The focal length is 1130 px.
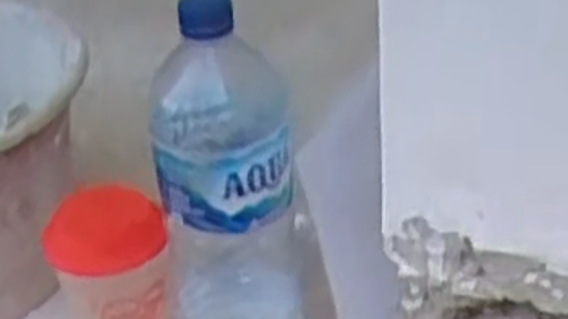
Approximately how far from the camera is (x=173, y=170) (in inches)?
24.76

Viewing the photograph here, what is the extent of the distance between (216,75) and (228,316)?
0.19m

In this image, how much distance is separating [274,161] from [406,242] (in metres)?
0.14

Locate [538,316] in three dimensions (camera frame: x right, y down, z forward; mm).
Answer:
(117, 72, 524)

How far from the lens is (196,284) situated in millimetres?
717

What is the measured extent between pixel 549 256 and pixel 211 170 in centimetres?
20.1

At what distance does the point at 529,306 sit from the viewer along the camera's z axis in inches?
20.45

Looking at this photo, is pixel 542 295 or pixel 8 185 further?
pixel 8 185

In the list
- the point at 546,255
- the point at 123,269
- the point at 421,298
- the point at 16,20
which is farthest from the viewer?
the point at 16,20

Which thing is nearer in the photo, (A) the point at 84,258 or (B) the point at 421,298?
(B) the point at 421,298

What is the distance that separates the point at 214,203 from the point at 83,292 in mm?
141

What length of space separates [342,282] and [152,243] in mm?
126

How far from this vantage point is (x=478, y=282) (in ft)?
1.68

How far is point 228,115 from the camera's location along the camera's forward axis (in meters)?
0.64

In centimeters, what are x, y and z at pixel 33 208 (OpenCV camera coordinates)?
(-17.9, 3.5, 79.4)

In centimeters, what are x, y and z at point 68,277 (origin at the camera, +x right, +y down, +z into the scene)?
(-13.9, 7.6, 72.0)

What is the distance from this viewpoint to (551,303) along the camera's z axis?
50.8 centimetres

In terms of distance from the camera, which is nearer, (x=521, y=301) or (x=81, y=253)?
(x=521, y=301)

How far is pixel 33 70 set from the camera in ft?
2.83

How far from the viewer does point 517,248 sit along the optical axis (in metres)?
0.50

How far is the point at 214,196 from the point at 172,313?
141 mm

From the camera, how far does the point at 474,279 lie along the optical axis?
51.2 cm

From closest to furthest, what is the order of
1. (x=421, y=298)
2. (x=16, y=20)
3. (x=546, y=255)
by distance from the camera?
(x=546, y=255) → (x=421, y=298) → (x=16, y=20)
